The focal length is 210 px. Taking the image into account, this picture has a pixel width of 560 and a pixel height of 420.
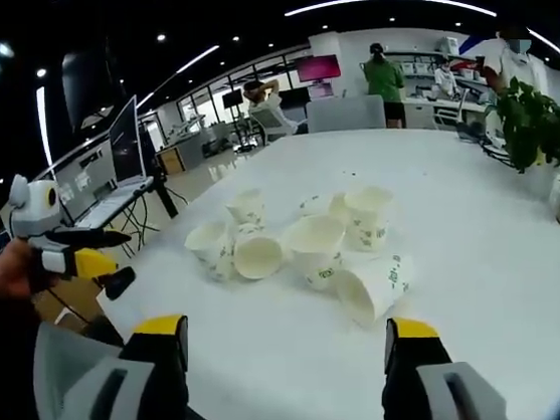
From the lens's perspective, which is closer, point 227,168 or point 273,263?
point 273,263

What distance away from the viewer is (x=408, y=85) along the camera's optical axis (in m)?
3.238

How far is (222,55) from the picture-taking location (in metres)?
3.918

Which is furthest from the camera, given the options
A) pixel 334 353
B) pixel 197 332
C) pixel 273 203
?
pixel 273 203

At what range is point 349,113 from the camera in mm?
995

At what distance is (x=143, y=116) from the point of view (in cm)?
490.8

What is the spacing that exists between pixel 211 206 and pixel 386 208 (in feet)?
1.609

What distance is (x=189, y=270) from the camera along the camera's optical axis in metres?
0.376

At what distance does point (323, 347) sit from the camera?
19.7cm

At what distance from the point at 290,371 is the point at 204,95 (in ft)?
21.030

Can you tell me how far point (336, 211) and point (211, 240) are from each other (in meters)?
0.210

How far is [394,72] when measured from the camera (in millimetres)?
1644

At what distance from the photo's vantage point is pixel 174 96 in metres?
5.262

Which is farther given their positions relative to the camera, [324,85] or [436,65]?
[436,65]

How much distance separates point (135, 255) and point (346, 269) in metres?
0.556

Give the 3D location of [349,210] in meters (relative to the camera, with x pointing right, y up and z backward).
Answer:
(0.097, 0.000, -0.284)

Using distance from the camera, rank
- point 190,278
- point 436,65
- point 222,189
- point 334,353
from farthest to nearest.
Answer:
point 436,65 → point 222,189 → point 190,278 → point 334,353

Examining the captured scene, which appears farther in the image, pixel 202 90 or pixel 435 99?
pixel 202 90

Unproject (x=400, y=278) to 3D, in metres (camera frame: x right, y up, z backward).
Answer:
(0.131, -0.074, -0.193)

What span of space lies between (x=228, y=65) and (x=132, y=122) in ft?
18.152

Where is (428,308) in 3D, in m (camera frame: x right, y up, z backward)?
(0.181, -0.120, -0.189)

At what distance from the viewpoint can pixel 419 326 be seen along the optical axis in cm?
7.4

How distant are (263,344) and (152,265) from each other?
349 mm
